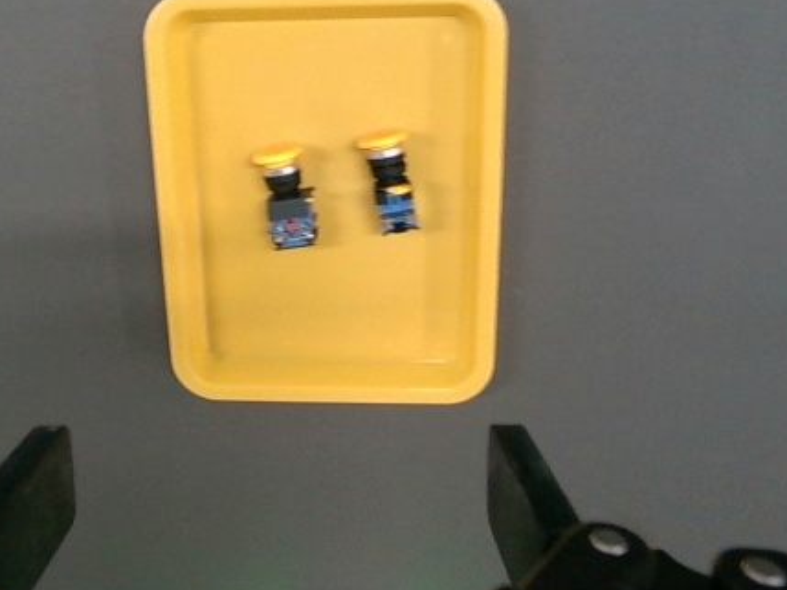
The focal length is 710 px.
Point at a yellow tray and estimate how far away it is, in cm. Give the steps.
Position in the image: (364, 316)
Edges: (156, 193), (501, 193)
Size in the image = 501 - 156 = 345 px
Actual size ~ 26.6 cm
Distance from the camera = focal length * actual size / size in the image = 710 * 26.6 / 345 = 54.7 cm
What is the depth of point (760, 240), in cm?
55.6
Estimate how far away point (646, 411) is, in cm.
60.0
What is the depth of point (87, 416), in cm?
65.0
